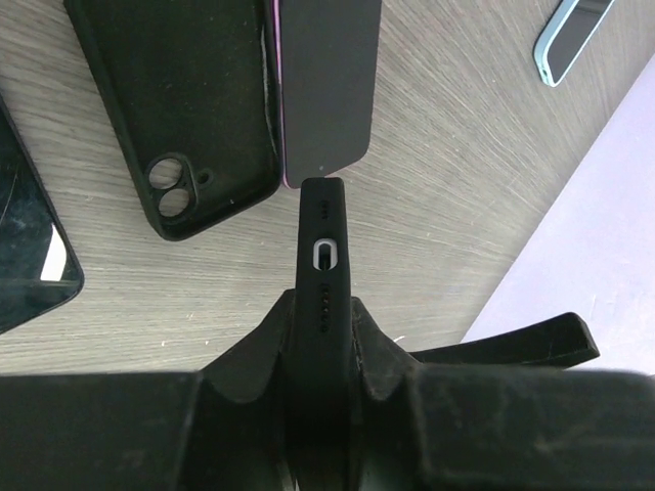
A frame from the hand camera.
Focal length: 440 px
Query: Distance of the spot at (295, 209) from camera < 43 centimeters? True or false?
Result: true
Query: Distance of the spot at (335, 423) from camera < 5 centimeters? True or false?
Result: false
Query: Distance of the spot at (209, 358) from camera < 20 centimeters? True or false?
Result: false
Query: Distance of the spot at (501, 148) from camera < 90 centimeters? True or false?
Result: true
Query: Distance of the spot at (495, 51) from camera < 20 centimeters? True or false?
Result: false
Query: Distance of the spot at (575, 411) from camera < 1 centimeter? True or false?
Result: false
